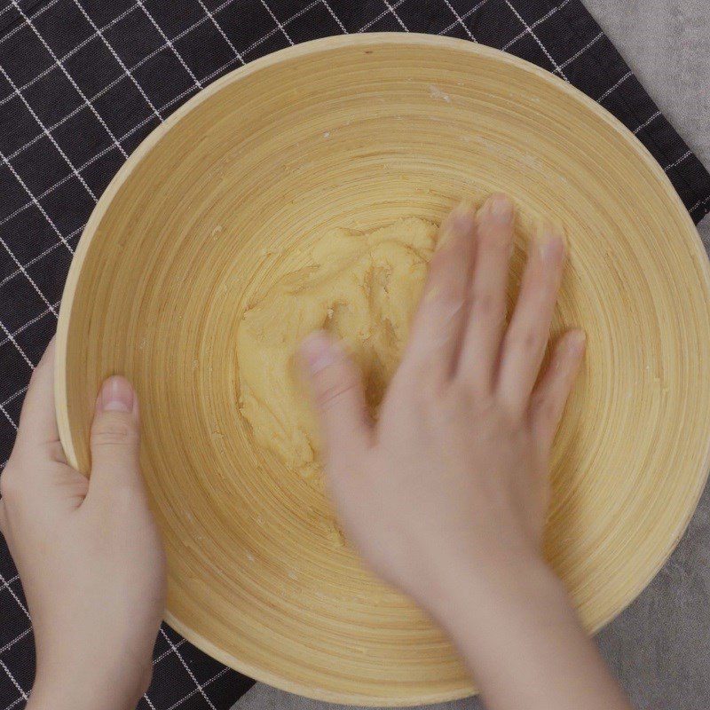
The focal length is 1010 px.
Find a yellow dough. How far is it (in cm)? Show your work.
Pixel: (338, 306)
Edge pixels: (253, 430), (413, 217)
Size in the image = sqrt((413 - 253)**2 + (430 - 217)**2) = 266 px
True size ~ 11.5 cm
Distance from the camera = focal length * true size / size in the image = 1010 * 11.5 / 266 = 43.7 cm
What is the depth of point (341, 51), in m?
0.394
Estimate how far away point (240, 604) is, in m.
0.424
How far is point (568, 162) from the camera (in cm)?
41.5
